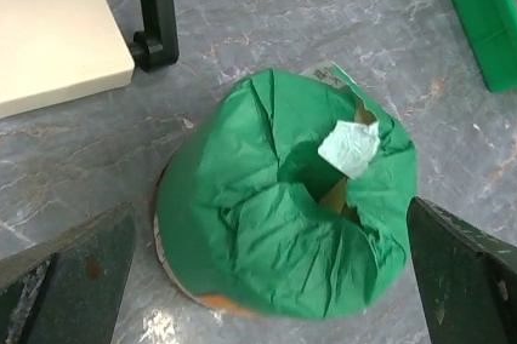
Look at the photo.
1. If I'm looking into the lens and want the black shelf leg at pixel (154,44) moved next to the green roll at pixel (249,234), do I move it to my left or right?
Left.
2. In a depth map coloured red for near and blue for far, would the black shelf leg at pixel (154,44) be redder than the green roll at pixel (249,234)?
No.
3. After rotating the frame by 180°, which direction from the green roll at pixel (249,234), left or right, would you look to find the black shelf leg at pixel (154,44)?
Right.
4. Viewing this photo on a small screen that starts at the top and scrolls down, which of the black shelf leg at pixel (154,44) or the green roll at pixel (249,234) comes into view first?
The black shelf leg.
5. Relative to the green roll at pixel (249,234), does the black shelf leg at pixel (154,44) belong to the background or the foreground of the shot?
The background.
